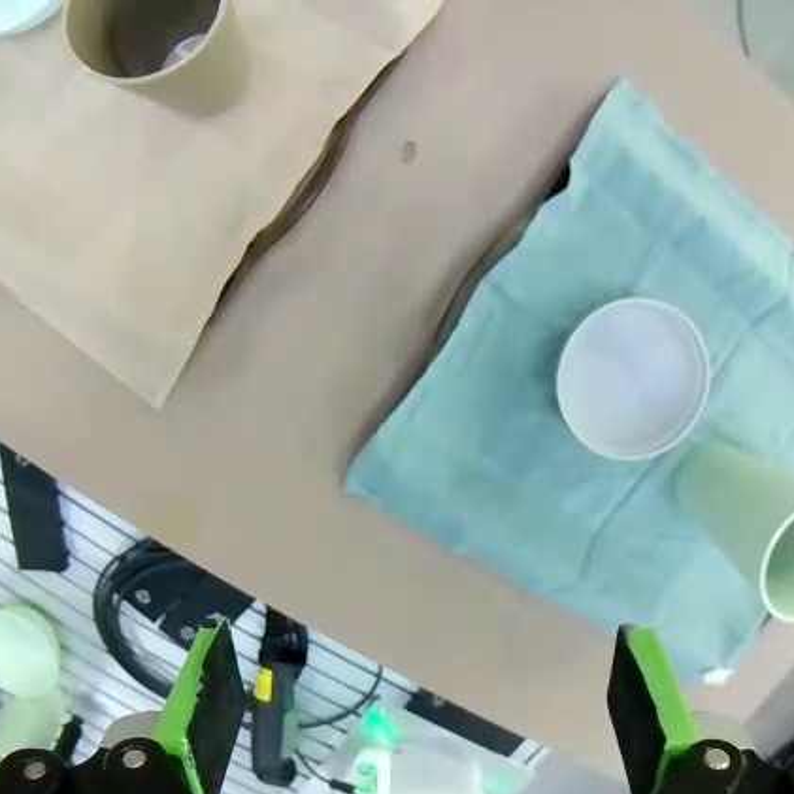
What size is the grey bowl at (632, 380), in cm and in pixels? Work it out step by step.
True size ≈ 11.4 cm
Edges: (634, 298), (634, 461)
Apparent size = 461 - 298 = 163 px
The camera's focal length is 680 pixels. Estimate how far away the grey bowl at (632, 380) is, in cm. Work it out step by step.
Depth = focal length × true size / apparent size = 680 × 11.4 / 163 = 47.6 cm
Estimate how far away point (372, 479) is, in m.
0.51
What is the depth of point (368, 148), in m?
0.45
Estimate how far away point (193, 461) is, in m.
0.51
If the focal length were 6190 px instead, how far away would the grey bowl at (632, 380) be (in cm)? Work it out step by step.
Depth = focal length × true size / apparent size = 6190 × 11.4 / 163 = 432.9 cm
